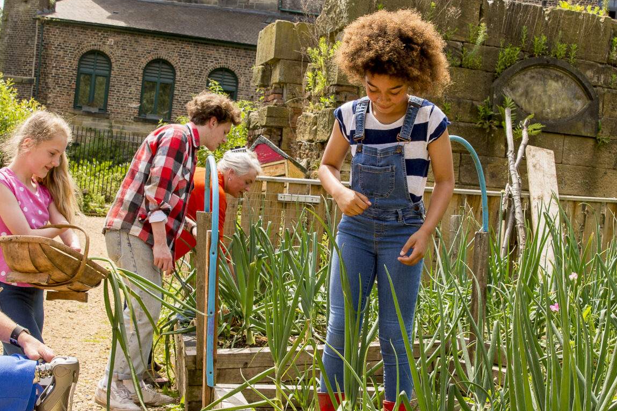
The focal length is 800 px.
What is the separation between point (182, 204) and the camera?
391 cm

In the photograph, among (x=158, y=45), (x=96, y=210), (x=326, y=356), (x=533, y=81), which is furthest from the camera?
(x=158, y=45)

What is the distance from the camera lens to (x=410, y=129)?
2776mm

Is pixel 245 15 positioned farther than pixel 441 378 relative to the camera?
Yes

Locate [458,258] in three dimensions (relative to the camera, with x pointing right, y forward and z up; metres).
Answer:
(0.60, 3.17, -0.21)

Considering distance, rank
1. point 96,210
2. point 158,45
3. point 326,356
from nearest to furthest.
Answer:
point 326,356 → point 96,210 → point 158,45

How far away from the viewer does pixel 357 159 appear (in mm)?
2774

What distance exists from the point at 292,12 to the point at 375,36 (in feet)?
87.2

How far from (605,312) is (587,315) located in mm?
111

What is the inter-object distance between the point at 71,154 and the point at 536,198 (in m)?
20.5

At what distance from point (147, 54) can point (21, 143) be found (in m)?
22.8

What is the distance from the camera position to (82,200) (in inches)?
660

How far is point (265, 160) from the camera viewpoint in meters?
7.40

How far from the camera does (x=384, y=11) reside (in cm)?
297

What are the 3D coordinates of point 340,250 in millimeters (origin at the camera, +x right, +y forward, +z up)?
(101, 2509, -142)

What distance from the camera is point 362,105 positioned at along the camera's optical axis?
9.29 ft

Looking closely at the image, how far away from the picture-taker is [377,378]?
3646mm

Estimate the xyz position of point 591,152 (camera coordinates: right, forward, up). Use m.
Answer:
(2.62, 7.31, 0.49)

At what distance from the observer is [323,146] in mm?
7174

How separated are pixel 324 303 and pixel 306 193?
6.33ft

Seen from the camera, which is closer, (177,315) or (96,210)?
(177,315)

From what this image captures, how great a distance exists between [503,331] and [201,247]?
1.47m
